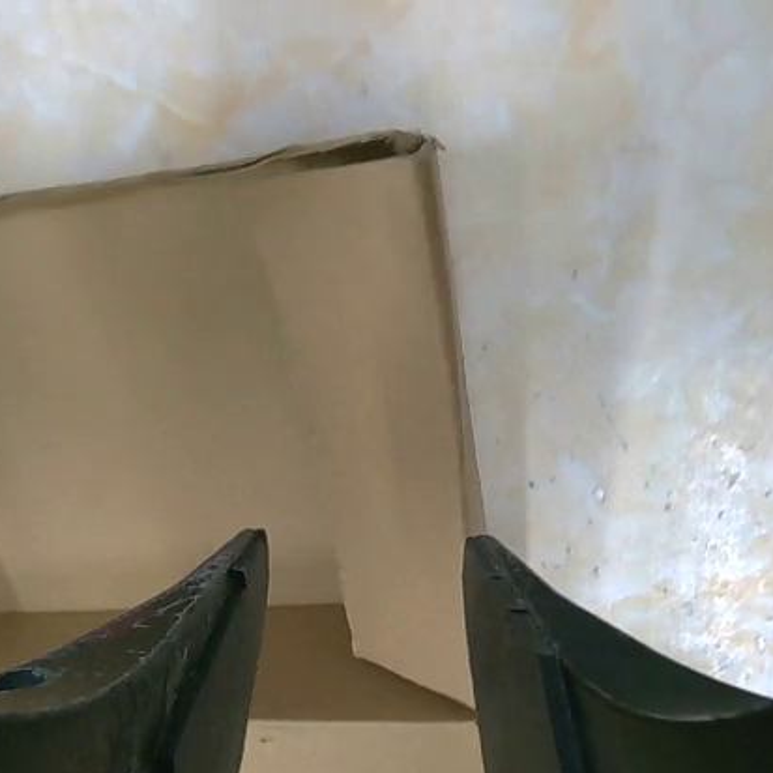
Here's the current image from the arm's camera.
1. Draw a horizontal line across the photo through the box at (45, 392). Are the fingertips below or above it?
below
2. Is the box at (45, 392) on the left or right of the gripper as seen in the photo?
left
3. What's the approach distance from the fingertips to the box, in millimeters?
129 millimeters
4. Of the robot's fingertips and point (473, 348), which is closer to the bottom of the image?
the robot's fingertips
